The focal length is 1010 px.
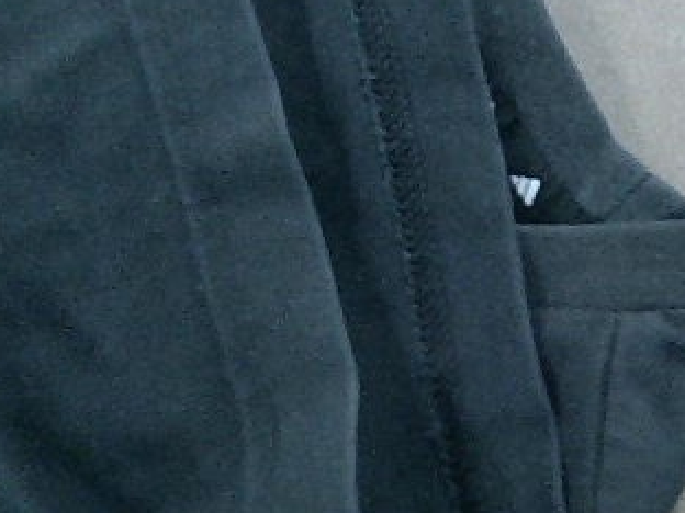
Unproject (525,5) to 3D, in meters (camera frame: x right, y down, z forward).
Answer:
(0.034, -0.047, 0.189)

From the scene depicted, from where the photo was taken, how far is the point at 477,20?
0.191 meters

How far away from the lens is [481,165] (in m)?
0.178

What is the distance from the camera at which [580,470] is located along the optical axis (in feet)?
0.503

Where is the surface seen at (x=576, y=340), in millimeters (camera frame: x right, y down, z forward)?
(38, 14, 161)

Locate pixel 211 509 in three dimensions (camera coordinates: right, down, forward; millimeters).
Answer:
(-21, 41, 165)

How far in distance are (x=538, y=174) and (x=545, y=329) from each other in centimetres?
3.2

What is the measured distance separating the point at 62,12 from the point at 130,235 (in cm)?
4.6

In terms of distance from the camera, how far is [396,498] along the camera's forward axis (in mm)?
161

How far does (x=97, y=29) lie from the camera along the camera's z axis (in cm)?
19.7

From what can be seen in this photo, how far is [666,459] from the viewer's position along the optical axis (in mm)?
153

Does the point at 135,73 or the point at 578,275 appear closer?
the point at 578,275

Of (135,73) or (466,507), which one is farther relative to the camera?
(135,73)

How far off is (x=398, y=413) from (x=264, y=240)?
0.038 metres

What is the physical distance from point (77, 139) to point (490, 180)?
0.075 meters

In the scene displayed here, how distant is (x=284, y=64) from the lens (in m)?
0.193

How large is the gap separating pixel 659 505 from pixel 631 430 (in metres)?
0.012

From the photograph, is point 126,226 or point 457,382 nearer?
point 457,382

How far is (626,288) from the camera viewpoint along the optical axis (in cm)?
16.2

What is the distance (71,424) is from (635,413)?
0.094 m

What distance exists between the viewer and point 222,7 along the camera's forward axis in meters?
0.192
